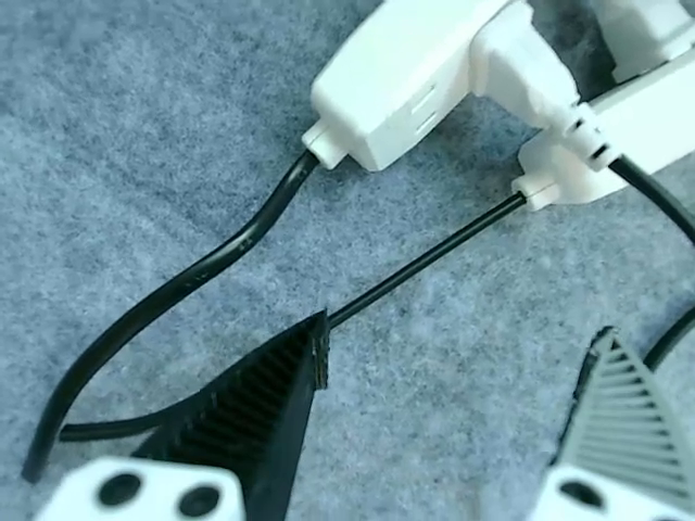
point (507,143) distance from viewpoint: 13.7 centimetres
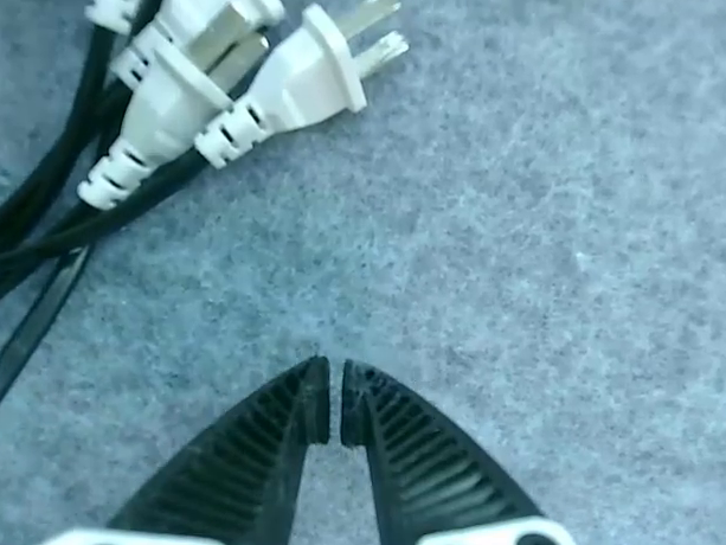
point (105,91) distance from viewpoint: 11.9 centimetres
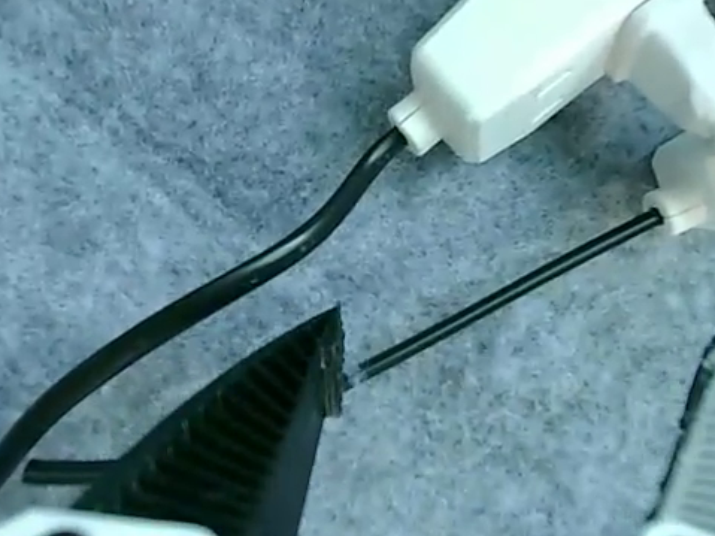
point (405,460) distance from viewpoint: 14.9 centimetres
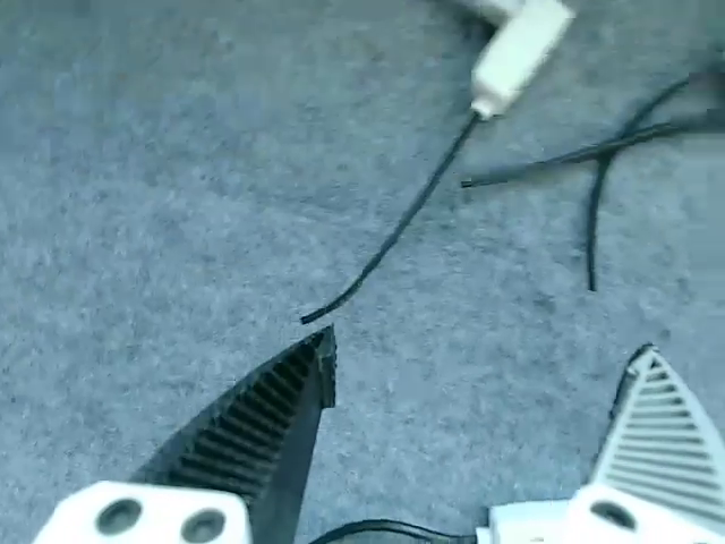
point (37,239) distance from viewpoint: 27.4 centimetres
